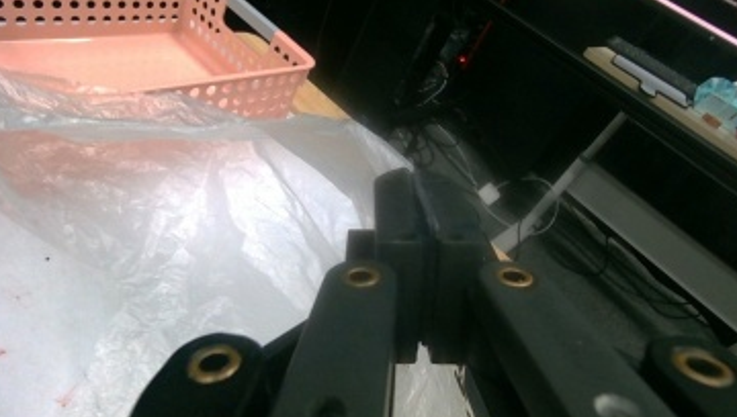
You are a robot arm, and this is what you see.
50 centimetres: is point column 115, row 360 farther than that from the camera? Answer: No.
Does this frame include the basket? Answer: Yes.
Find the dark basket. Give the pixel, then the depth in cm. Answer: I can't answer that: there isn't a dark basket in the photo.
